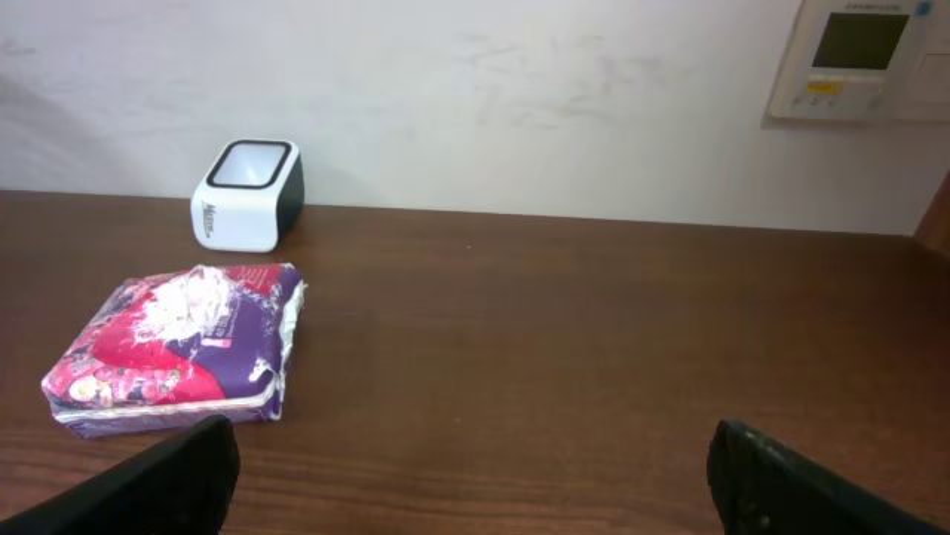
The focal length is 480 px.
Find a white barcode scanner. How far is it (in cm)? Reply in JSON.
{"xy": [250, 193], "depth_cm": 49.5}
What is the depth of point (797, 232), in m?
0.631
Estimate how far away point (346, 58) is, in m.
0.556
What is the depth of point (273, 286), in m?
0.341
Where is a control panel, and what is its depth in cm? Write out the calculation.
Location: (864, 55)
Edges: (784, 60), (915, 60)
Size in pixels = 915 - 784 = 131 px
Physical size ≈ 14.1 cm
Distance from the camera = focal length × physical size / size in pixels = 480 × 14.1 / 131 = 51.7 cm
